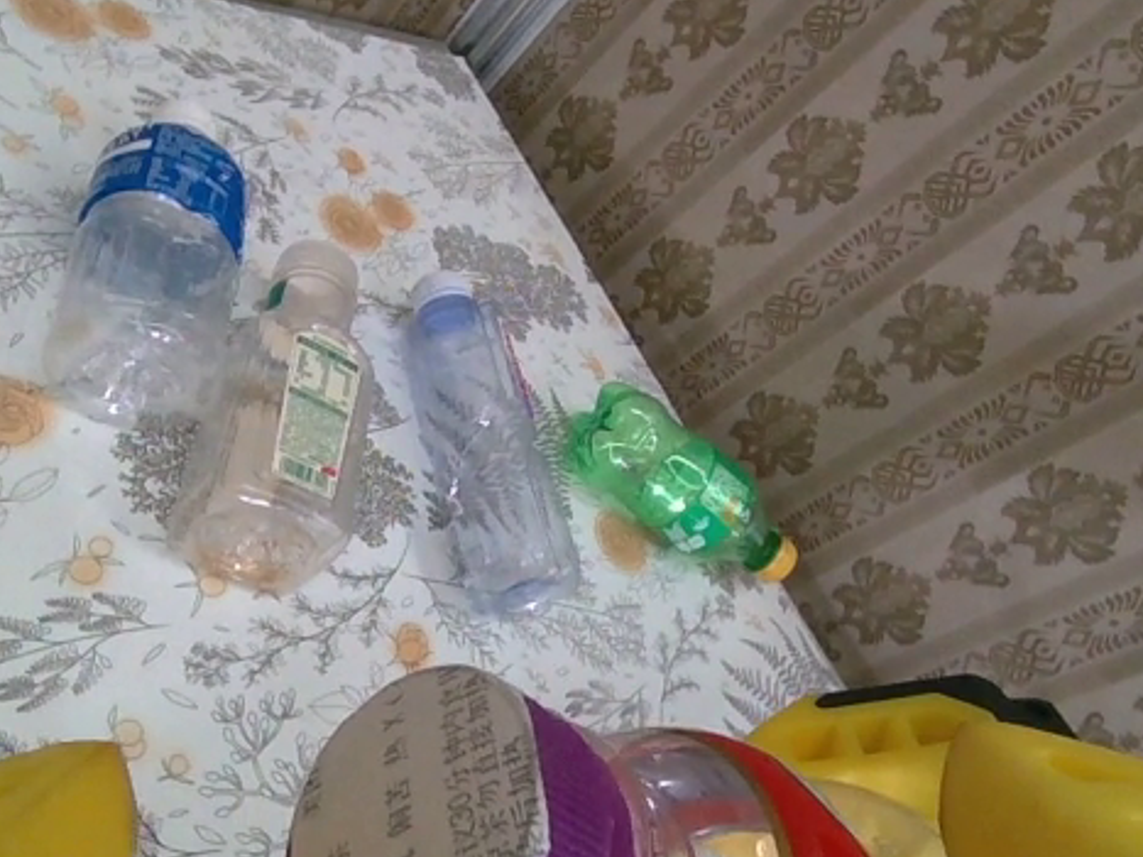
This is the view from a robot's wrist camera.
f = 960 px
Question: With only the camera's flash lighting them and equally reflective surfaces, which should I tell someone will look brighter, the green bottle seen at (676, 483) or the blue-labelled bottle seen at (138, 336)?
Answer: The blue-labelled bottle

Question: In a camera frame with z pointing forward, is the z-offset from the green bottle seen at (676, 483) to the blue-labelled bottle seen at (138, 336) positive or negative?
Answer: Negative

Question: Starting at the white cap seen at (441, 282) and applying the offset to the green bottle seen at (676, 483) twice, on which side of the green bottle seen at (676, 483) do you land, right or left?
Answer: Right

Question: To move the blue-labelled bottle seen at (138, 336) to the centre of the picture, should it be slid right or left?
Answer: Right

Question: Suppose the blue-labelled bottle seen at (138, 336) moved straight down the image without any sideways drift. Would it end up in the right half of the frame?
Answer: No

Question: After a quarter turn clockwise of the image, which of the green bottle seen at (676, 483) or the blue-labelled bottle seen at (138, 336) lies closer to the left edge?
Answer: The green bottle

